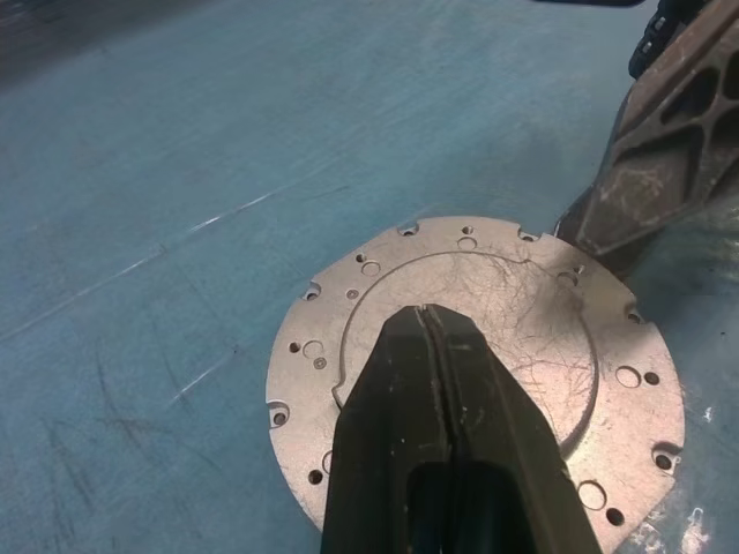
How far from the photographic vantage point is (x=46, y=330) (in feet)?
0.594

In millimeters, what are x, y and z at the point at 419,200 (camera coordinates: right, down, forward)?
(21, -35, 199)

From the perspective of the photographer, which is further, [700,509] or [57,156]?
[57,156]

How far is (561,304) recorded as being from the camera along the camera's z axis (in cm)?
11.8

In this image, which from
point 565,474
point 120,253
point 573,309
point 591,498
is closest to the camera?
point 565,474

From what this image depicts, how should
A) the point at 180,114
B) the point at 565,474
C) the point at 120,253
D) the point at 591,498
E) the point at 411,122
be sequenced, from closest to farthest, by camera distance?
1. the point at 565,474
2. the point at 591,498
3. the point at 120,253
4. the point at 411,122
5. the point at 180,114

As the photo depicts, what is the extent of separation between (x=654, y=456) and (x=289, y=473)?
0.078 metres

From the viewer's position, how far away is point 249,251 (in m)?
0.193

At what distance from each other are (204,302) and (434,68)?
0.188 m

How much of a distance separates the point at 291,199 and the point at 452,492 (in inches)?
6.71

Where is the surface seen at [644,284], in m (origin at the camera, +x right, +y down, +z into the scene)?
(0.097, 0.001, 0.160)

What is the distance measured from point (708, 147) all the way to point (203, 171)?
8.39 inches

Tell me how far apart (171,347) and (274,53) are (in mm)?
222

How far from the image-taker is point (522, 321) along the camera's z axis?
0.117m

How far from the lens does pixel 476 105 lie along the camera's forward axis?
23.5cm

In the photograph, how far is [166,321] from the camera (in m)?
0.176

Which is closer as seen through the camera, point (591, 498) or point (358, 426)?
point (358, 426)

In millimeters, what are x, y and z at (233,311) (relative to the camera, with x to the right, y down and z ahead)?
(-53, 12, 174)

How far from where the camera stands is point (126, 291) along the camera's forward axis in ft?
0.618

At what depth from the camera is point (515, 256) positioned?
0.424 ft

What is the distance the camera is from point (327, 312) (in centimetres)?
12.8

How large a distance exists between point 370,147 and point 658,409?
0.171 metres

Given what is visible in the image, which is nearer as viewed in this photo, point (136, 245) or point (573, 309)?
point (573, 309)
